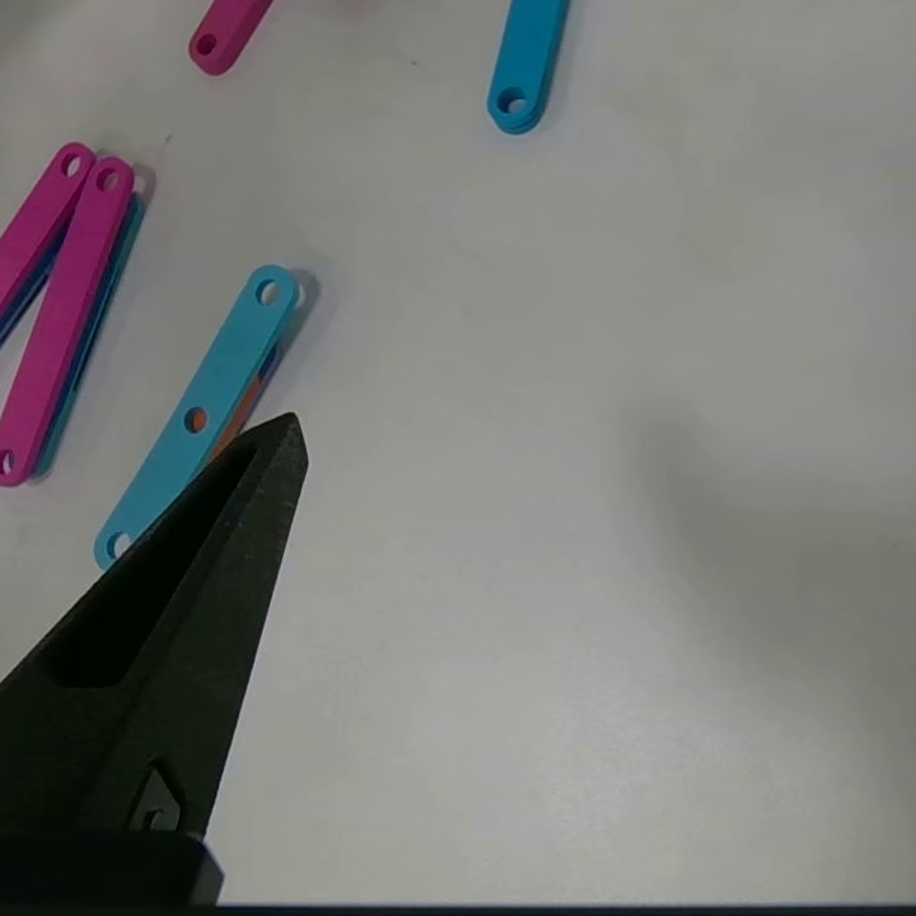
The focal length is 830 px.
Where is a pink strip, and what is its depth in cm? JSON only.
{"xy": [108, 188], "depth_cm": 31.4}
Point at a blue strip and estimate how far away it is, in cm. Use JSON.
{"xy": [238, 358], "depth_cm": 28.0}
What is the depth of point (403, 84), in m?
0.295
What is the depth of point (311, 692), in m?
0.263
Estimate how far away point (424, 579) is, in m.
0.259
